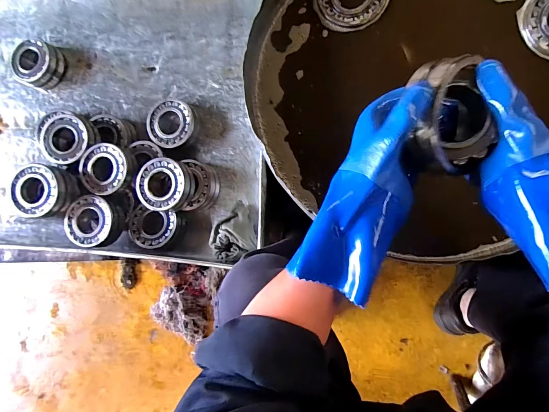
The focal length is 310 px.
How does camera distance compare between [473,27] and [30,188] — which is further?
[30,188]

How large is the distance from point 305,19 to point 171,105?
0.35m

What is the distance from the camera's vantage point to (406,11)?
1.624ft

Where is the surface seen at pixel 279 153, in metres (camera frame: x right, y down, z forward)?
(0.010, -0.087, 0.524)

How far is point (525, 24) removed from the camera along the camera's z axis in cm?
44.9

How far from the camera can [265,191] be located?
609 mm

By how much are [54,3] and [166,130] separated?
0.42m

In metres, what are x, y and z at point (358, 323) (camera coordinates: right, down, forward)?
(0.216, 0.296, 0.775)

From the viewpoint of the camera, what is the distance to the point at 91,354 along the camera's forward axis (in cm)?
92.3

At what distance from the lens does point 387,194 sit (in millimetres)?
287

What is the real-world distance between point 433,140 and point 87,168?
0.69m

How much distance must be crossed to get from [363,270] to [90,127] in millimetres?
701

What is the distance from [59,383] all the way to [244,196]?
2.597ft

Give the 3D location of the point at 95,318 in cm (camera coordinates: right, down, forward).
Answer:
(-50.6, 32.4, 95.4)

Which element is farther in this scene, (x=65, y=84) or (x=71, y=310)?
(x=71, y=310)

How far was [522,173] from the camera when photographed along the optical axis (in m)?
0.27

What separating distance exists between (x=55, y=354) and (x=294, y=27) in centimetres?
109.2

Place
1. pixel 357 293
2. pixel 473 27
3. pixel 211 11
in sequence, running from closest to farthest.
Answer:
pixel 357 293, pixel 473 27, pixel 211 11

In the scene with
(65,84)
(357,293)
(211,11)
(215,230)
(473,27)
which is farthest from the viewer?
(65,84)

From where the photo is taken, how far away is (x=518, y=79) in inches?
18.71

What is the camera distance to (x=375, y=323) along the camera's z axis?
76.9 cm

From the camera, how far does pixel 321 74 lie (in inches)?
20.54

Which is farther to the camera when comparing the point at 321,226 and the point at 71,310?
the point at 71,310
